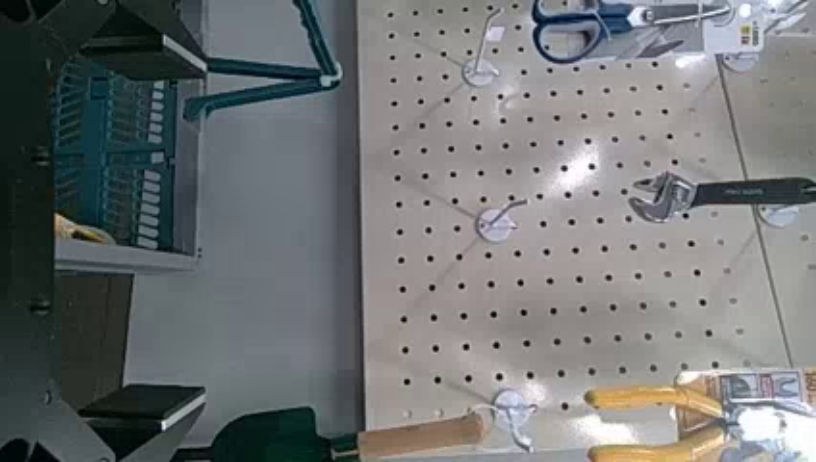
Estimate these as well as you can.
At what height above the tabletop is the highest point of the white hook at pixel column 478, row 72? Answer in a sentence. It reaches 49 mm.
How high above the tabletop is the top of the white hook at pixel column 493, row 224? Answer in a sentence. Its top is 29 mm up.
